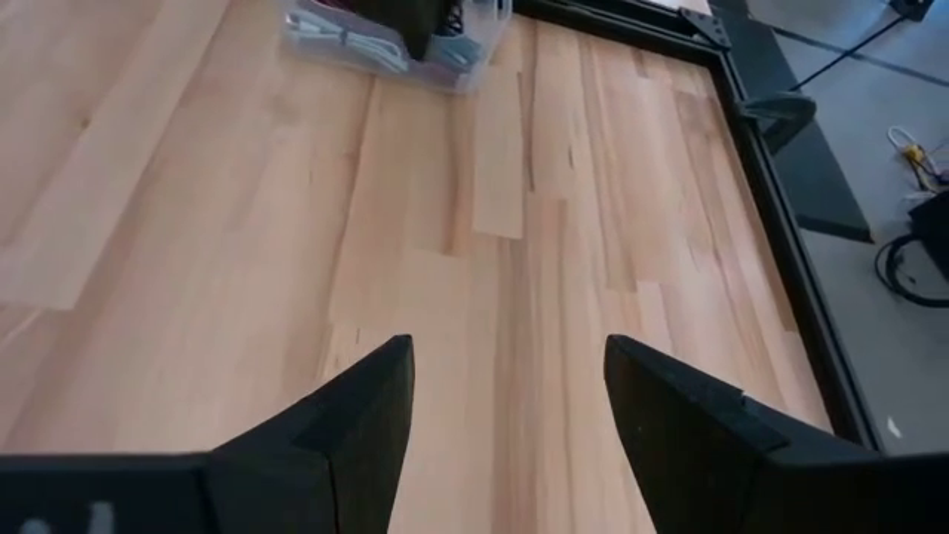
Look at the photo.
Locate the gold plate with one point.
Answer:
Not in this picture
Where in the image do you see the tub, and how far from the camera (in mm)?
Answer:
356,45, 424 mm
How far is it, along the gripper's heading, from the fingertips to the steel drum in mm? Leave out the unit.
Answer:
Not in this picture
